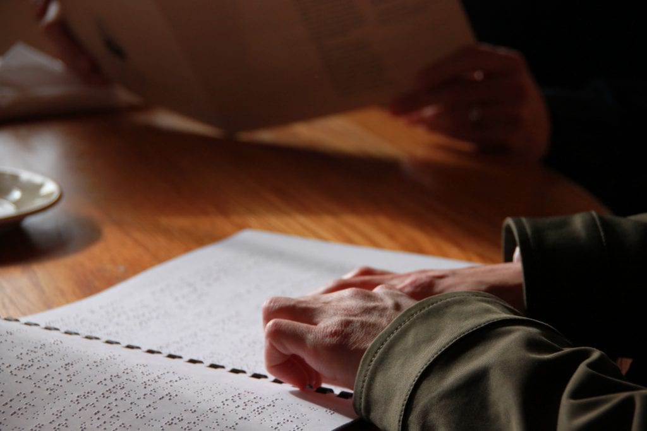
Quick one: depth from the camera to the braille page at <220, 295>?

around 82 cm

